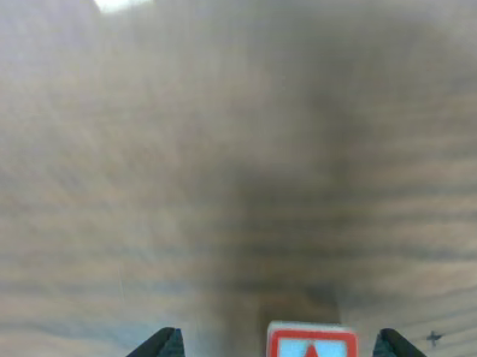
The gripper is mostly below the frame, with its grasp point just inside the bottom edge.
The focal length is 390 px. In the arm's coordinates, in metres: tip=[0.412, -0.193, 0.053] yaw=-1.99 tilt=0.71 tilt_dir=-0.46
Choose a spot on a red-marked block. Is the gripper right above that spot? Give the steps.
Red-marked block: pixel (311, 349)
Going straight down, the gripper lands at: (268, 338)
Error right in the picture ≈ 0.014 m
Error up in the picture ≈ -0.002 m
Picture right, in the arm's axes = (cos(yaw), sin(yaw)) = (cos(-1.99), sin(-1.99)) = (-0.407, -0.913)
Picture up, in the arm's axes = (-sin(yaw), cos(yaw)) = (0.913, -0.407)
Move = error right × picture right + error up × picture up = 0.014 × (-0.407, -0.913) + (-0.002) × (0.913, -0.407) = (-0.008, -0.012) m
Goal = tip + move = (0.412, -0.193) + (-0.008, -0.012) = (0.404, -0.205) m
Distance to move = √((-0.008)² + (-0.012)²) = 0.014 m
Lined up (within 0.02 m)? 0.014 < 0.02, so yes
